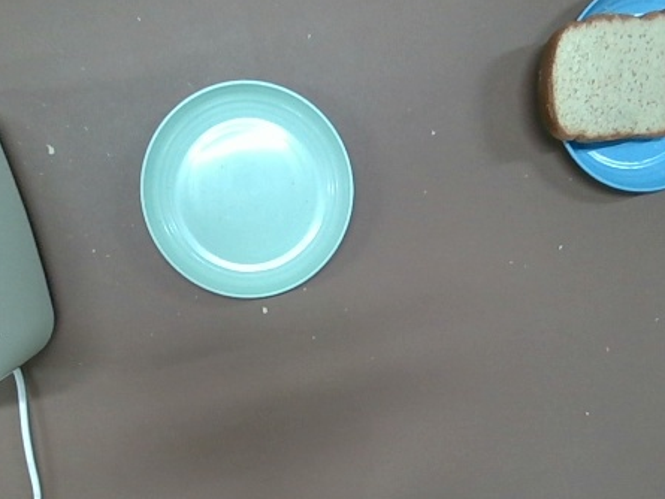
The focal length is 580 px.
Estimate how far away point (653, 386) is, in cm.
64.3
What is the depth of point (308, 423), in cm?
62.4
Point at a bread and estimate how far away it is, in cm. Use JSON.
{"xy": [611, 79], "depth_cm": 52.6}
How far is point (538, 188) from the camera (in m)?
0.584
